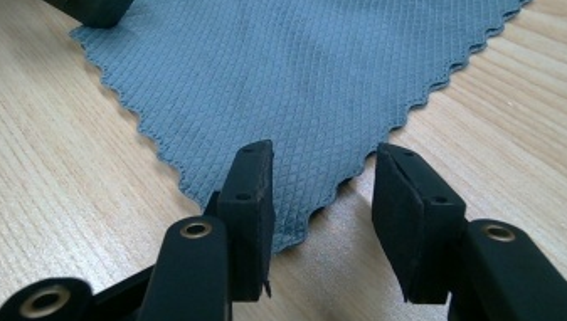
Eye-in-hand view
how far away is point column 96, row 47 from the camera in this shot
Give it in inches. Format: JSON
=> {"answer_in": 5.6}
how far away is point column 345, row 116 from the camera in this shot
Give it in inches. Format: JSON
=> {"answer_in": 4.8}
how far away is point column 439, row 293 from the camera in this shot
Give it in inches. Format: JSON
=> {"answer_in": 2.8}
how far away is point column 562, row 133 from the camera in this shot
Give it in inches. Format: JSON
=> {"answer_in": 4.9}
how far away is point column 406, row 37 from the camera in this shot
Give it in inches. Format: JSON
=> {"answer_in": 5.7}
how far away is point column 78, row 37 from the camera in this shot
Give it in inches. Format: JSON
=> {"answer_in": 5.7}
